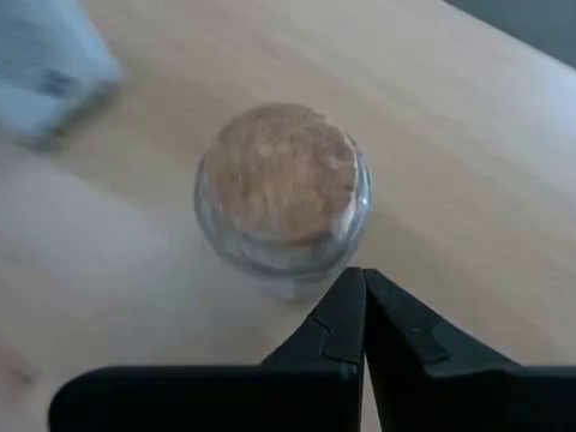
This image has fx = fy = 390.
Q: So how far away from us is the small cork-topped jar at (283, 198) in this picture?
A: 0.096m.
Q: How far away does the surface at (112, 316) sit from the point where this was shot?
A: 0.127m.
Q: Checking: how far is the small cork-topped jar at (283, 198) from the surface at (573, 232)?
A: 0.105m.
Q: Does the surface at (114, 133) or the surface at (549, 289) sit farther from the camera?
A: The surface at (114, 133).
